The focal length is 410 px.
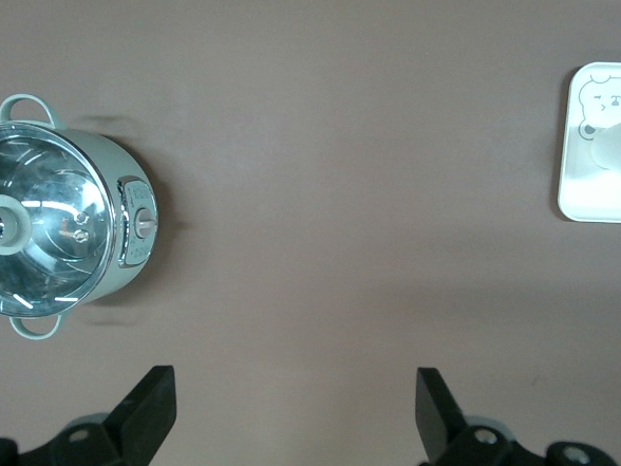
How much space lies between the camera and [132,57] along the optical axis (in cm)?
60.6

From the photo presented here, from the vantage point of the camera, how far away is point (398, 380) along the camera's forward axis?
0.630 meters

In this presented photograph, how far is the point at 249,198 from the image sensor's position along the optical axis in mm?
616

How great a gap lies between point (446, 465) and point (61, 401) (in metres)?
0.761

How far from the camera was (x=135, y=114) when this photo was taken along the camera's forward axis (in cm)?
61.5

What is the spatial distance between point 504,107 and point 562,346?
368 mm

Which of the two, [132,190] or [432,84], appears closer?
[132,190]

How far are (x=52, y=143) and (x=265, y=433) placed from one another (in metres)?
0.517

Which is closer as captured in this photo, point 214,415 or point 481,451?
point 481,451

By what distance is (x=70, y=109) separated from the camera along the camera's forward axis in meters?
0.621

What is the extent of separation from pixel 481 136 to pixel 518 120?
56mm

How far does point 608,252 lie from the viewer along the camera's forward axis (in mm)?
587

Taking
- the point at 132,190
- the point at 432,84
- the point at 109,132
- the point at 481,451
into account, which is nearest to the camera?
the point at 481,451

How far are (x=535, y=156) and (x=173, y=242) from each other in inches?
21.74

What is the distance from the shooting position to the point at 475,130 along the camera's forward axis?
1.911 ft

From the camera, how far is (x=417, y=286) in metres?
0.612

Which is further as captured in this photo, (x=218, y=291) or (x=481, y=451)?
(x=218, y=291)

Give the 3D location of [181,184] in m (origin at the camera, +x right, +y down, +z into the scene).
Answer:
(-0.195, -0.073, 0.621)

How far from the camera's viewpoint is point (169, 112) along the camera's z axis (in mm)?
611

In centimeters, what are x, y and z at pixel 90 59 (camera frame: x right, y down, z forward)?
(-32.6, -25.6, 61.0)

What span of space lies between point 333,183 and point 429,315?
0.247 m

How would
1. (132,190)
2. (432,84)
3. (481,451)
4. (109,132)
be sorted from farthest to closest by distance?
(109,132) > (432,84) > (132,190) > (481,451)

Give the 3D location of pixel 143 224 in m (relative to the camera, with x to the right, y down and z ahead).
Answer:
(-0.220, -0.011, 0.543)
